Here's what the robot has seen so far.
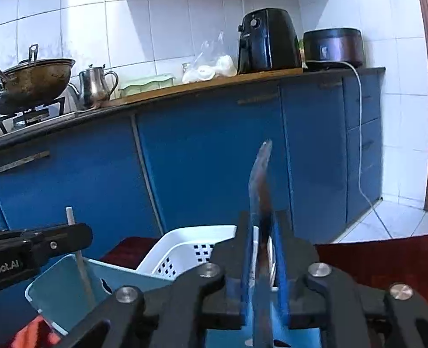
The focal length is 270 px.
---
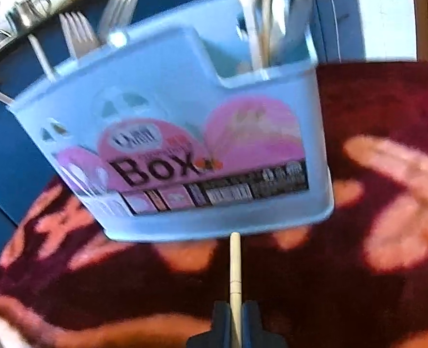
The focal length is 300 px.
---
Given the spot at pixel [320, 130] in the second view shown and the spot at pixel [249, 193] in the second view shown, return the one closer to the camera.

spot at pixel [320, 130] in the second view shown

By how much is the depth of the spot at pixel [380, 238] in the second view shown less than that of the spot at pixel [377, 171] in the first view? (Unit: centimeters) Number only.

114.1

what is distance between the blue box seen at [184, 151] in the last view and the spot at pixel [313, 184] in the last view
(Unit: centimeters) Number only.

7.8

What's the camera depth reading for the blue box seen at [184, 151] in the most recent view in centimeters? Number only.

16.1

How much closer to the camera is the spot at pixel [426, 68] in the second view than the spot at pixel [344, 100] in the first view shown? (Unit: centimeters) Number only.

69.7

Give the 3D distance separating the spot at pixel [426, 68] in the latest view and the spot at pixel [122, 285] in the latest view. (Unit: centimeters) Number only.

43.1

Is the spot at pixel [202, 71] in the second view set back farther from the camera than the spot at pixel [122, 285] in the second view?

No.

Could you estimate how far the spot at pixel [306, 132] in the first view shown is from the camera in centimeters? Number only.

91.1

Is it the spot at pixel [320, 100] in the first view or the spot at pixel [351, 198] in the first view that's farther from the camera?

spot at pixel [351, 198] in the first view

